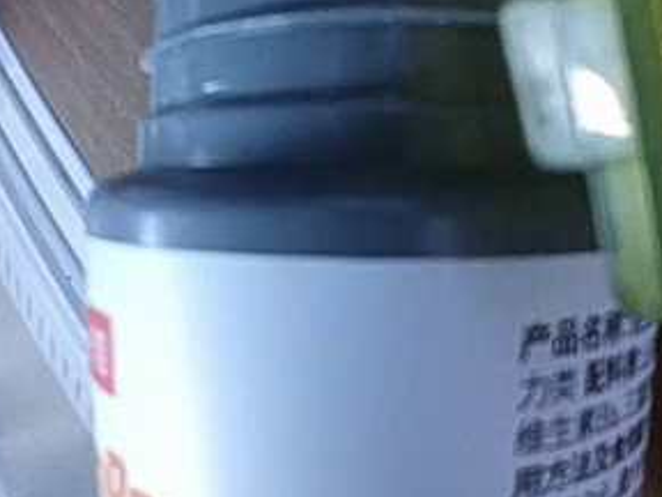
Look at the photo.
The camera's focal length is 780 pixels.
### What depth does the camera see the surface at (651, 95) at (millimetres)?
roughly 44 mm

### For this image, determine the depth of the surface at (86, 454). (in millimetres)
roughly 336 mm

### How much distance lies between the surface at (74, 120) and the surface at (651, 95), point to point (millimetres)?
roughly 209 mm

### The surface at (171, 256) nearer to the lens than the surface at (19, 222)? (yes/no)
yes

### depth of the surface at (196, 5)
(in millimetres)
roughly 60 mm

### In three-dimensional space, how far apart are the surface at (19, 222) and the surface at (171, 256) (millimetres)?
roughly 257 mm

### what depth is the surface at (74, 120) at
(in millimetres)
roughly 226 mm

